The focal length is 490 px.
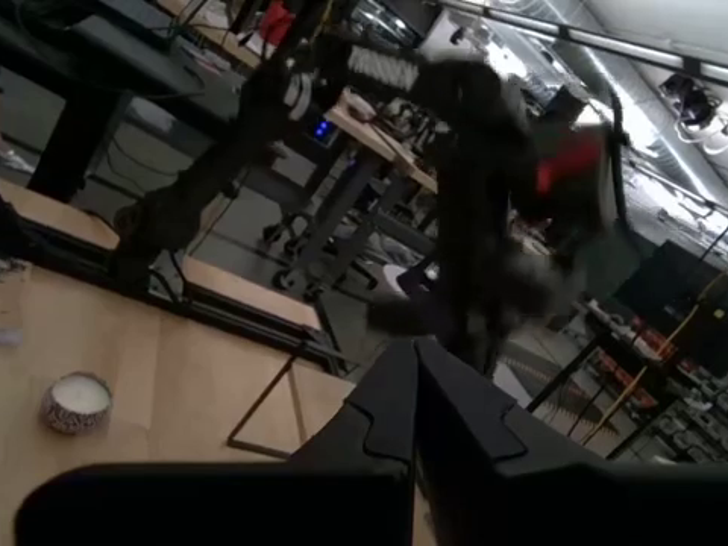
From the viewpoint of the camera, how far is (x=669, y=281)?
2524mm

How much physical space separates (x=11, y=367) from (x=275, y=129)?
38.5 centimetres

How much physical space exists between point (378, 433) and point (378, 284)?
11.727 ft

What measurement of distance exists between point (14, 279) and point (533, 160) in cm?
62.1

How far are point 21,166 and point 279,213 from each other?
66.66 inches

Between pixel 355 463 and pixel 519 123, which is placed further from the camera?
pixel 519 123

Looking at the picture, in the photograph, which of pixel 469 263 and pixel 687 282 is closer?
pixel 469 263

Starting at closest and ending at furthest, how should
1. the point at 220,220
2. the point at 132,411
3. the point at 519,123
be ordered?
the point at 519,123
the point at 132,411
the point at 220,220

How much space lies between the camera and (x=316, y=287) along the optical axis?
2.979m

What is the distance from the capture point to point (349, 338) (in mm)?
2863

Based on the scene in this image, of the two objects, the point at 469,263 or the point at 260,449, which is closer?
the point at 469,263

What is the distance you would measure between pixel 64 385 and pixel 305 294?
2.443m

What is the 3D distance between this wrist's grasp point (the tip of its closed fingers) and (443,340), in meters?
0.265

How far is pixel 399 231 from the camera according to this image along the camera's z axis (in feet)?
9.337

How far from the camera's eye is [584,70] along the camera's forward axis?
5015 mm

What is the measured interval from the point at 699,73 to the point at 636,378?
247.5 centimetres

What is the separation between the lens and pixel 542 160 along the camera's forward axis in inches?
13.49

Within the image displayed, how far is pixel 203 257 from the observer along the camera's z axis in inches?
103.39

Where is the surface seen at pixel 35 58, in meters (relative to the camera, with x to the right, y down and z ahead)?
(-0.613, -0.400, 0.915)

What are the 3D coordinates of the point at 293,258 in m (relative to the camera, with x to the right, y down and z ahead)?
(-0.454, -0.091, 3.179)

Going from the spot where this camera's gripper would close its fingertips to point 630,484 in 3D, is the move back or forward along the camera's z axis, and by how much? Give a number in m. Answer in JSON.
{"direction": "back", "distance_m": 0.075}

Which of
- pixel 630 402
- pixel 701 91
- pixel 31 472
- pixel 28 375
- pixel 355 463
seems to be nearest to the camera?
pixel 355 463

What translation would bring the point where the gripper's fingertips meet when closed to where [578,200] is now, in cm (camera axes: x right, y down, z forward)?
(13.7, -6.9, 23.0)

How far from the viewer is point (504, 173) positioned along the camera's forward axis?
36.0 cm

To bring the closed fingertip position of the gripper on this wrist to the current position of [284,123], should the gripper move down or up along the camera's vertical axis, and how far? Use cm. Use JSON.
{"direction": "up", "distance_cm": 19.2}

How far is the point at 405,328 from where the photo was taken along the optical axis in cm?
34.8

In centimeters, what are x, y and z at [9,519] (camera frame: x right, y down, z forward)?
(-29.5, 20.5, 40.6)
